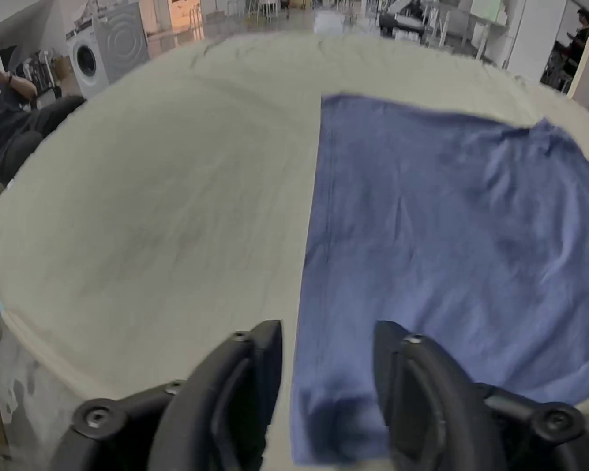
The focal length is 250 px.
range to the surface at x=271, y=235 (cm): 22.0
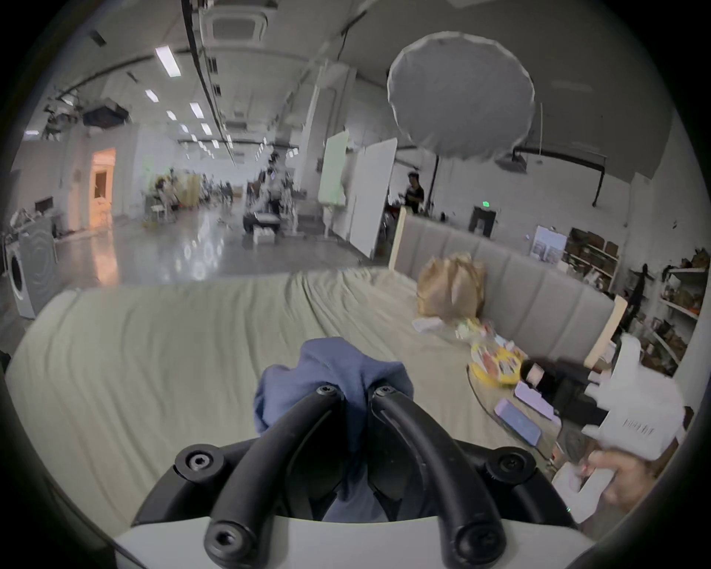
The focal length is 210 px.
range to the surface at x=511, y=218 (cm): 549.8
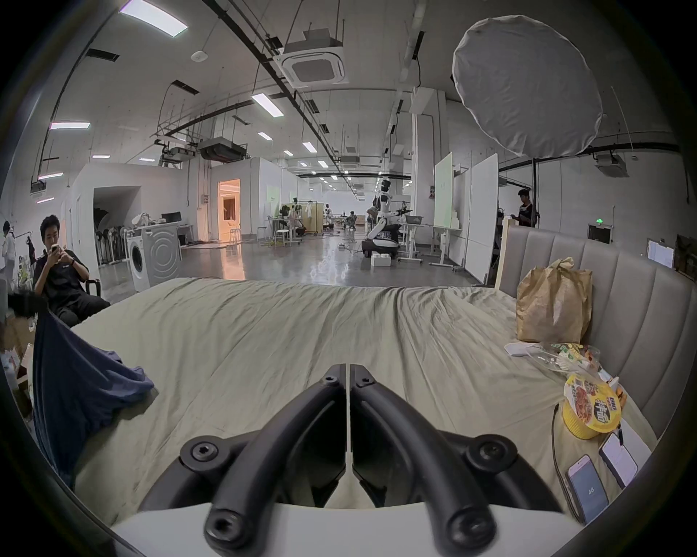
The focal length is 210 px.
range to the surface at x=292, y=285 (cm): 96.1
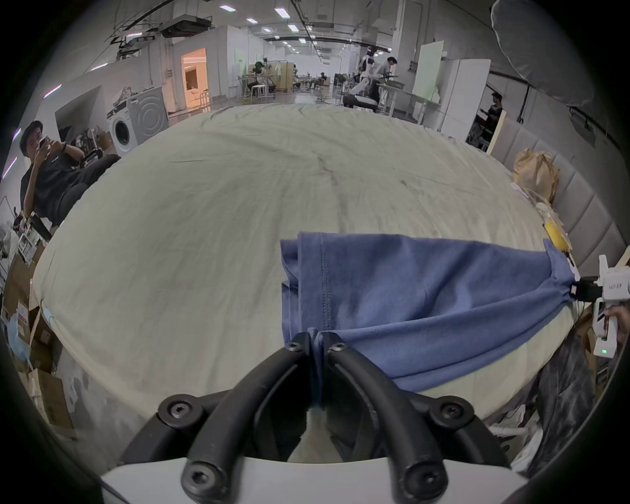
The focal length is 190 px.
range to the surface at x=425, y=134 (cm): 61.5
